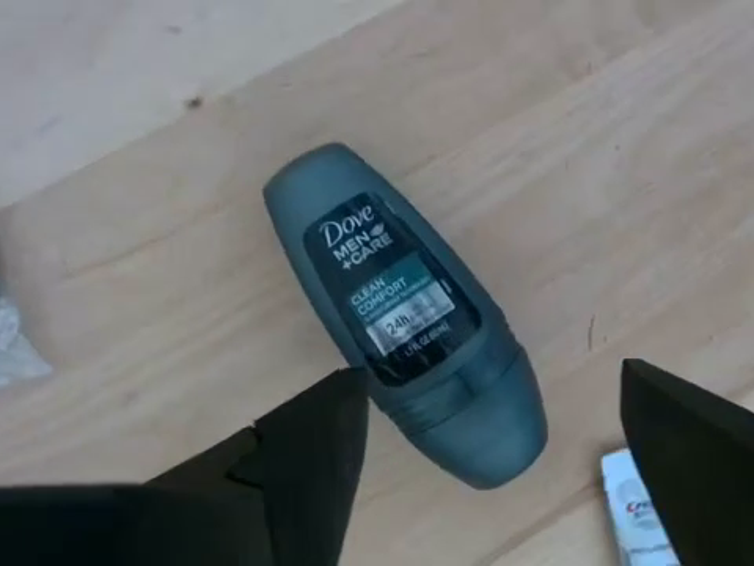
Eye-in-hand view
Is the dark oval Dove bottle at <413, 319> too wide to fit between the fingers when they open to 7 cm? (yes/no)
Answer:
no
In the picture, is the dark oval Dove bottle at <413, 319> further left or further right than the small white tube at <644, 543>?
Answer:
left
To be placed on the small white tube at <644, 543>, does the dark oval Dove bottle at <413, 319> have to go down or up in the frame?
Answer:
down
